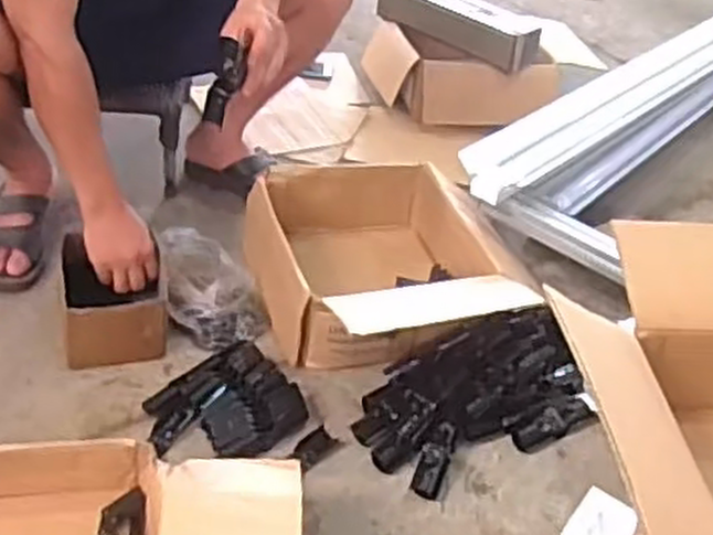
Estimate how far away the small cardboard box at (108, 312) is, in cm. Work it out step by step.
Edges: (74, 232), (74, 369)
True size: about 18.9 cm
Size in the image = 369 - 232 = 137 px
Focal length: about 890 px
Distance from the camera = focal length * true size / size in the image = 890 * 18.9 / 137 = 122.8 cm
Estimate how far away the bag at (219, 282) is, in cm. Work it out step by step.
Edges: (182, 226), (218, 351)
True size: about 19.5 cm
Size in the image = sqrt((218 - 182)^2 + (351 - 226)^2) = 130 px
Distance from the camera = focal length * true size / size in the image = 890 * 19.5 / 130 = 133.5 cm
